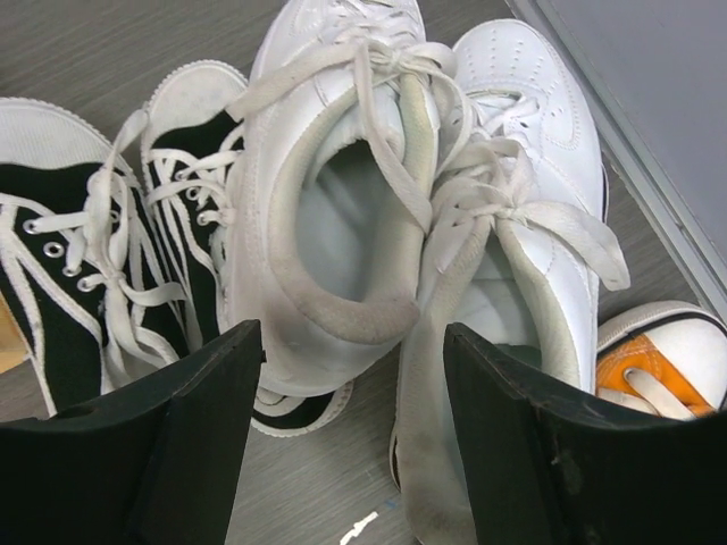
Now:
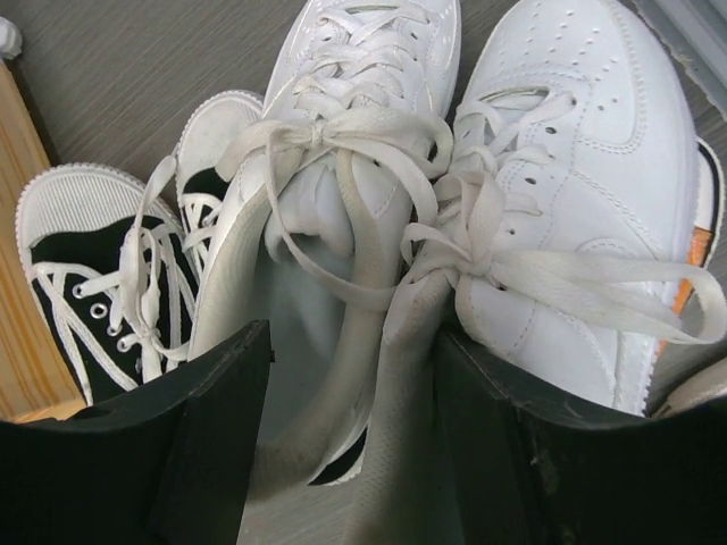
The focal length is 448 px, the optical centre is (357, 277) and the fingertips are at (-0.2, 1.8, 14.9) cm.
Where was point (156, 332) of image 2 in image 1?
[122, 275]
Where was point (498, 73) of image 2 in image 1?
[471, 78]
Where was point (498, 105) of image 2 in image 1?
[479, 101]
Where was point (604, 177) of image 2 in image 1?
[561, 164]
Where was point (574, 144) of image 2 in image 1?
[540, 138]
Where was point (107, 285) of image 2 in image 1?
[64, 225]
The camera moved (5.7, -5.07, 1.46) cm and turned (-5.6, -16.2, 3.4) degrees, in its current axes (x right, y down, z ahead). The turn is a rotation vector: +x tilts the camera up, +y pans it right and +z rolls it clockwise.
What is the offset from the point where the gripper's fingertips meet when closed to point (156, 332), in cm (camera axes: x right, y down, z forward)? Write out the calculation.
Match in image 1: (122, 275)
Lens distortion: small
Without the rotation = (122, 275) rotated by (5.6, 16.2, -3.4) degrees = (265, 242)
Shift in x = 265 - 156 = 109 px
Pixels from centre = 265 - 357 = -92 px
Depth = (focal length * move right - pixels from centre * move ahead) / shift = (448 * 5.7 - (-92) * 1.46) / 109 = (2553.6 - (-134.32)) / 109 = 2687.92 / 109 = 24.7 cm
Right of the camera = (x - centre x) * depth / focal length = (156 - 357) * 24.7 / 448 = -11.1 cm
Down from the camera = (y - centre y) * depth / focal length = (332 - 277) * 24.7 / 448 = 3.0 cm
From the fingertips = (right, down, depth) - fingertips = (-11.1, 3.0, 24.7) - (-0.2, 1.8, 14.9) = (-10.9, 1.2, 9.8) cm
Is that point where the fingertips would close? no
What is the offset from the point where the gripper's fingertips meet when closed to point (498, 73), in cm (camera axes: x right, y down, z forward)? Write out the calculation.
Match in image 1: (471, 78)
Lens distortion: small
Without the rotation = (471, 78) rotated by (5.6, 16.2, -3.4) degrees = (615, -18)
Shift in x = 615 - 498 = 117 px
Pixels from centre = 615 - 357 = 258 px
Depth = (focal length * move right - pixels from centre * move ahead) / shift = (448 * 5.7 - 258 * 1.46) / 117 = (2553.6 - 376.68) / 117 = 2176.92 / 117 = 18.6 cm
Right of the camera = (x - centre x) * depth / focal length = (498 - 357) * 18.6 / 448 = 5.9 cm
Down from the camera = (y - centre y) * depth / focal length = (73 - 277) * 18.6 / 448 = -8.5 cm
From the fingertips = (right, down, depth) - fingertips = (5.9, -8.5, 18.6) - (-0.2, 1.8, 14.9) = (6.1, -10.3, 3.7) cm
Is that point where the fingertips would close? no
